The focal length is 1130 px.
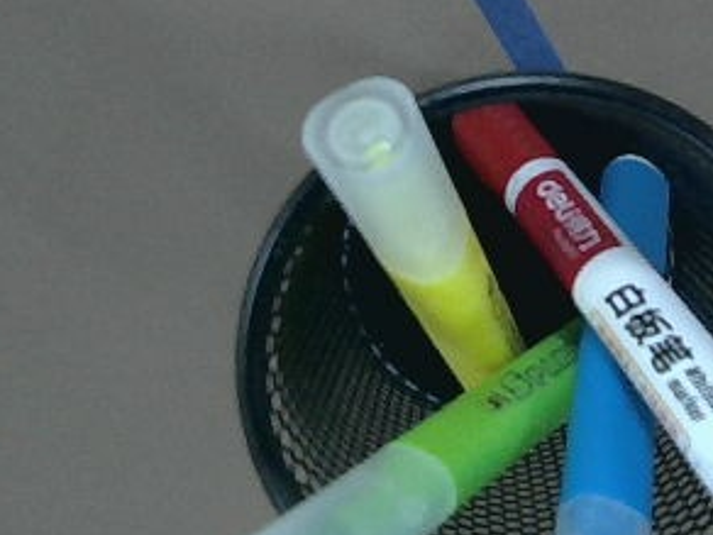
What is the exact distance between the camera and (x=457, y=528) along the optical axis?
8.07 inches

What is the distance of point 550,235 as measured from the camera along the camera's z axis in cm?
20.0

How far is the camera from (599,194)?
244 millimetres

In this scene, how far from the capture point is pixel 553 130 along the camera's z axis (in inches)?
9.42

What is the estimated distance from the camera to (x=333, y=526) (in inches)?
6.36

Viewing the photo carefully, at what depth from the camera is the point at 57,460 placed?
0.918 feet

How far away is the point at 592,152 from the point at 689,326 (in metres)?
0.074

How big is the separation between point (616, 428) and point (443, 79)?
0.104 metres

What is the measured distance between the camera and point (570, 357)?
0.210 metres

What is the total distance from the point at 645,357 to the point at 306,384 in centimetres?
6.0

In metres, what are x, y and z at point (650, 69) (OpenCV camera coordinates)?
(0.067, -0.045, 0.251)

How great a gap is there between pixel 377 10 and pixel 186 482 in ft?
0.392

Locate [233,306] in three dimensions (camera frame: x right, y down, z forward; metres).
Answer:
(-0.028, 0.009, 0.270)

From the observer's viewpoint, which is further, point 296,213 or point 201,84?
point 201,84

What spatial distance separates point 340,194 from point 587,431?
6.2 cm

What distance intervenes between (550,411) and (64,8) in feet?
0.469

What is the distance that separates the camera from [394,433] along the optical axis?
23.3 cm

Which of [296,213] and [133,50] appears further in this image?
[133,50]

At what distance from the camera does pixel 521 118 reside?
216 millimetres

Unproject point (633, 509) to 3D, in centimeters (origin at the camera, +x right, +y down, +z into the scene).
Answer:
(4.2, 3.7, 17.2)
